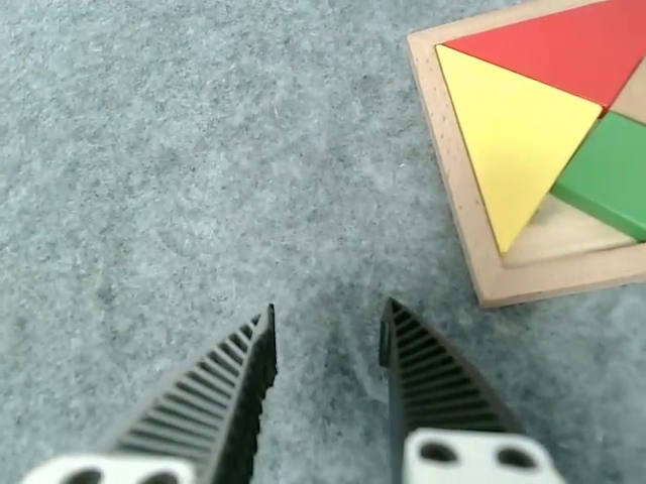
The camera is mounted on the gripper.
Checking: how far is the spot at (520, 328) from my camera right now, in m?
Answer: Maybe 0.153 m.
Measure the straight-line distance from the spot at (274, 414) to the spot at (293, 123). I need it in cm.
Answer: roughly 11.2 cm
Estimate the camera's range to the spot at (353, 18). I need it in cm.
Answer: Around 19.8 cm.
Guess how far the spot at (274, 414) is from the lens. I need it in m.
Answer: 0.161 m or so.
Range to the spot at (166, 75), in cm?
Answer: I'd estimate 20.6 cm.
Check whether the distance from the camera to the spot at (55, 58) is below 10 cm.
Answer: no
